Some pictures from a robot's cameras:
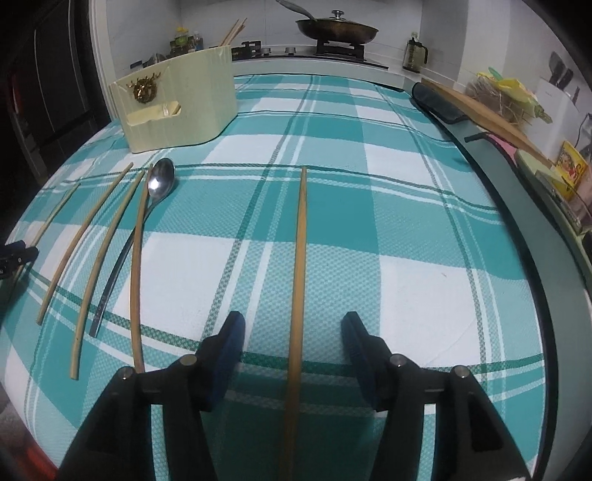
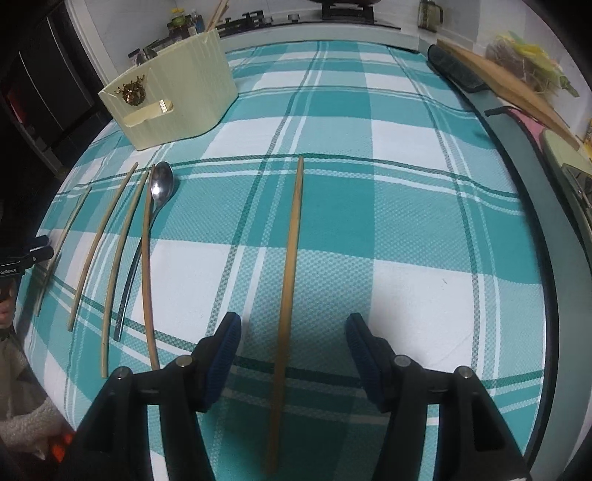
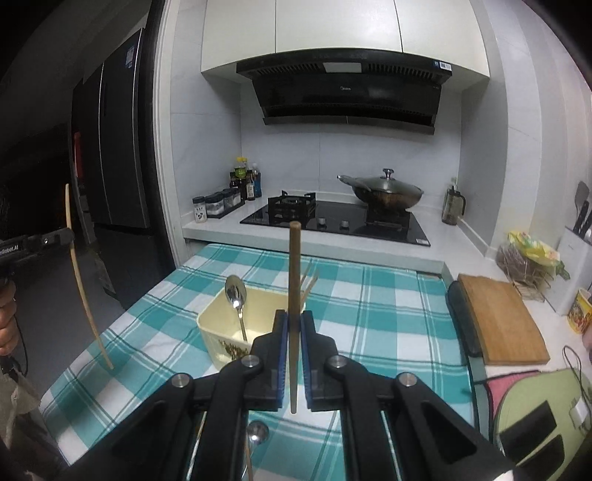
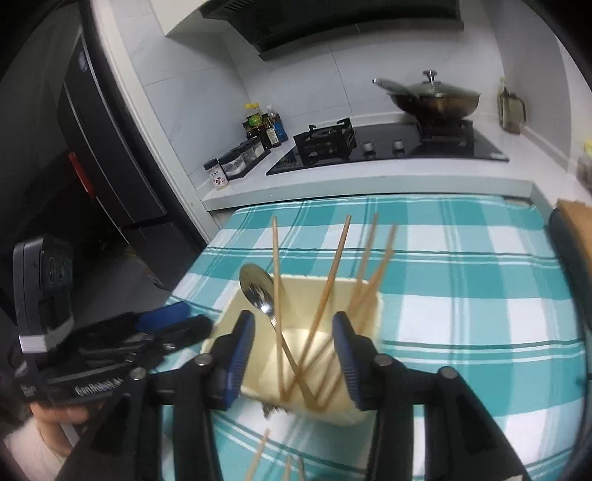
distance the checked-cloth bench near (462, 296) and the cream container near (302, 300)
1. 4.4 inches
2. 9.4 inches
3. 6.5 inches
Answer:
2
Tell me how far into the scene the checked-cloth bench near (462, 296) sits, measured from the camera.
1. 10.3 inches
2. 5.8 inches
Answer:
1
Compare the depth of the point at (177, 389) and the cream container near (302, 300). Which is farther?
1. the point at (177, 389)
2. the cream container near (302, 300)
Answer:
2
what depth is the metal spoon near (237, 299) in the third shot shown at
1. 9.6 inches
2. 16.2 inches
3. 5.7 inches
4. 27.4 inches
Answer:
2
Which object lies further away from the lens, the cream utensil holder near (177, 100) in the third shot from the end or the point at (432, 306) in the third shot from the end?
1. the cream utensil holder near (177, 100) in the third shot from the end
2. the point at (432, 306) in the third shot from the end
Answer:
1
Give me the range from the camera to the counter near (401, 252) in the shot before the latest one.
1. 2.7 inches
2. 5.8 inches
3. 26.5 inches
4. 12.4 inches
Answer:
3
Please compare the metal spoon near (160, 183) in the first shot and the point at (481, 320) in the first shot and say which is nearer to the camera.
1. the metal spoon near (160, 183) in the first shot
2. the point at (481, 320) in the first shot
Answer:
2
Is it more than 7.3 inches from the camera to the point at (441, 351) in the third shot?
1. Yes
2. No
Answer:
1
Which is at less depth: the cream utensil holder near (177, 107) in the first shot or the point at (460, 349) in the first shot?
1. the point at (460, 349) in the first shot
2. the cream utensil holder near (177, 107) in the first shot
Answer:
1
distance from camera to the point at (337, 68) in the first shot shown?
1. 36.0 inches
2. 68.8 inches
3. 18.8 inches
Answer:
3
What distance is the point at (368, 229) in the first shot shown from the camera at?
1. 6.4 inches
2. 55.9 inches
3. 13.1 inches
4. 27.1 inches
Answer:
1
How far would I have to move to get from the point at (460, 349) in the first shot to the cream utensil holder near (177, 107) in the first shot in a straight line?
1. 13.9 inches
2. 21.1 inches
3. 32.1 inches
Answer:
1
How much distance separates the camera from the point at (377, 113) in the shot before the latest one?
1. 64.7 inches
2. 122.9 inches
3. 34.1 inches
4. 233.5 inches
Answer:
3
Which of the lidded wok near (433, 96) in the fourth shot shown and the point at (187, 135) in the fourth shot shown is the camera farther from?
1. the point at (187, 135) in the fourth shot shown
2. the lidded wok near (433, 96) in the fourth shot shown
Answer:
1
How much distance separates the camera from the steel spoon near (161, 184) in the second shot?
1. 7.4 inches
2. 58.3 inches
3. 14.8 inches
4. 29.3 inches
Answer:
1
